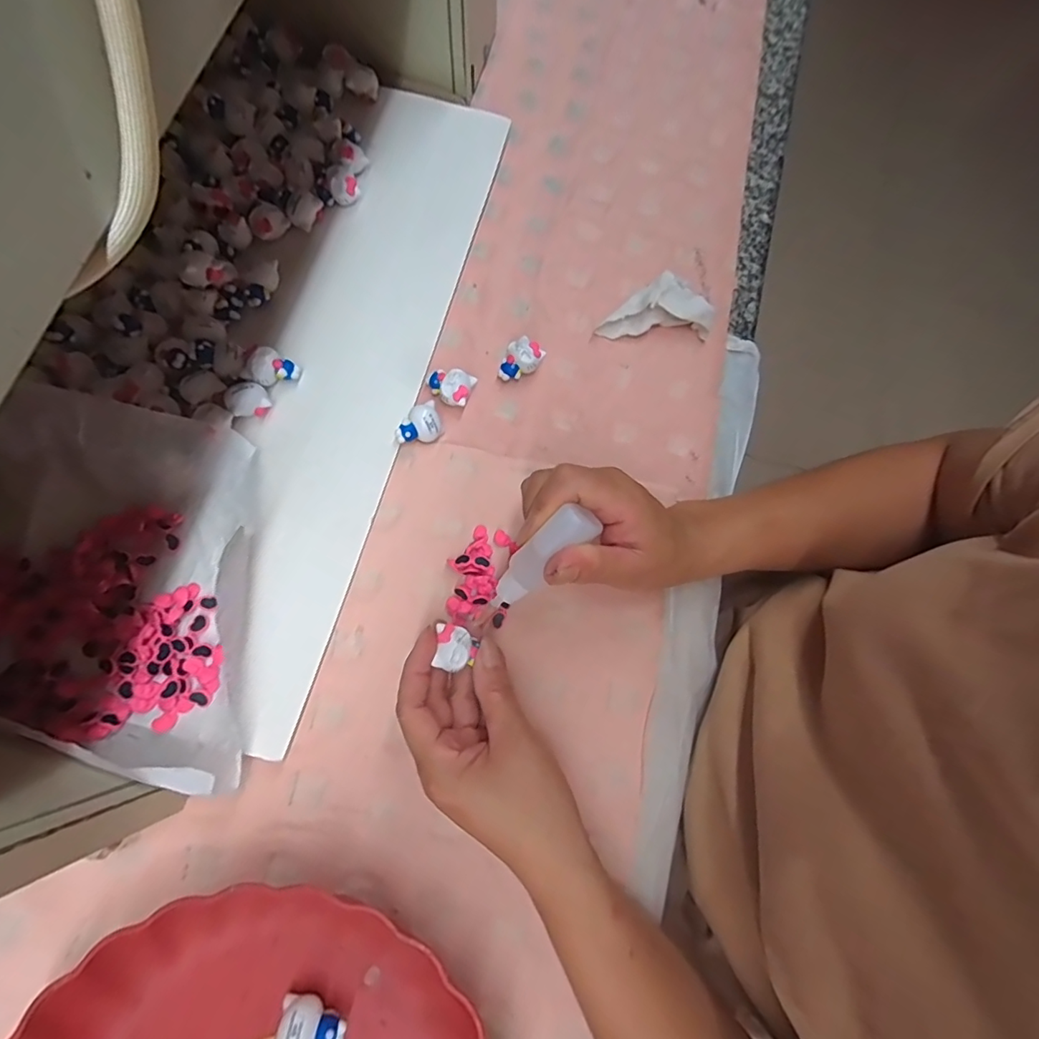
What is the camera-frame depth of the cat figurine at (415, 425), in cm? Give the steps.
Edge pixels: (395, 431), (442, 431)
Actual size parallel to the image plane ≈ 3.3 cm
Size in the image = 442 - 395 = 47 px
Focal length ≈ 520 px
Distance = focal length × actual size / size in the image = 520 × 3.3 / 47 = 36.5 cm
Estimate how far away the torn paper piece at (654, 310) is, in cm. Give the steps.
Edge pixels: (595, 329), (711, 330)
Actual size parallel to the image plane ≈ 9.0 cm
Size in the image = √((711 - 595)² + (330 - 329)²) = 116 px
Distance = focal length × actual size / size in the image = 520 × 9.0 / 116 = 40.3 cm
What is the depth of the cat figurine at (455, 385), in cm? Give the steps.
Edge pixels: (430, 374), (470, 395)
Actual size parallel to the image plane ≈ 3.3 cm
Size in the image = √((470 - 430)² + (395 - 374)²) = 45 px
Distance = focal length × actual size / size in the image = 520 × 3.3 / 45 = 38.1 cm
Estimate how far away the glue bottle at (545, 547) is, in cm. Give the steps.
Edge pixels: (491, 604), (594, 515)
Actual size parallel to the image plane ≈ 7.2 cm
Size in the image = √((594 - 491)² + (604 - 515)²) = 136 px
Distance = focal length × actual size / size in the image = 520 × 7.2 / 136 = 27.5 cm
